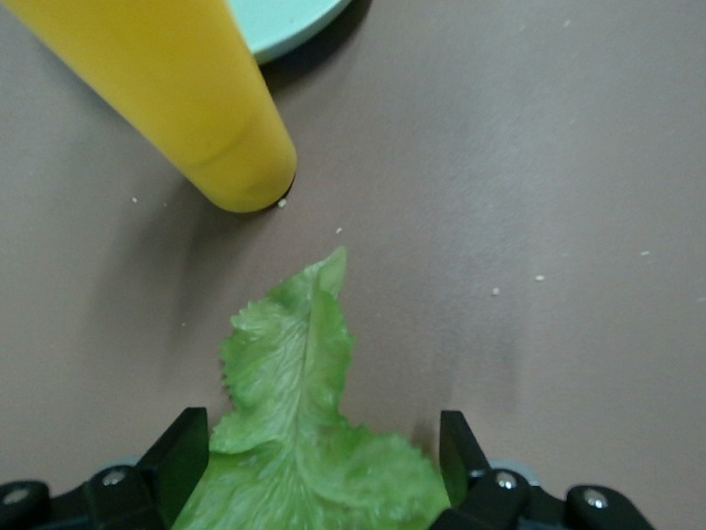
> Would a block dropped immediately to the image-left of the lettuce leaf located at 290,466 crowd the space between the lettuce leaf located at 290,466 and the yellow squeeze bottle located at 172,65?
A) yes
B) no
A)
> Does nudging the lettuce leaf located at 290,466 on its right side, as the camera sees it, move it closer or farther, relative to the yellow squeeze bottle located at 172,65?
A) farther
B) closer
B)
